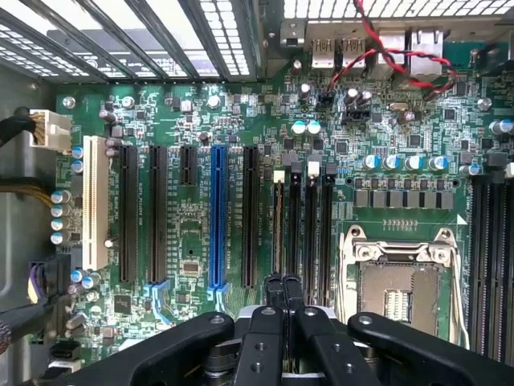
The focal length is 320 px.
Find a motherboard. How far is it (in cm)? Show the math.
Position in the image: (201, 189)
Edge pixels: (56, 214), (473, 193)
Apparent size = sqrt((473 - 56)^2 + (214 - 193)^2) = 418 px
Real size ≈ 27.0 cm
Distance from the camera = focal length * real size / apparent size = 320 * 27.0 / 418 = 20.7 cm
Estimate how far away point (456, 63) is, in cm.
19.2
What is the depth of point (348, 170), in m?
0.202
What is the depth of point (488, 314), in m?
0.195
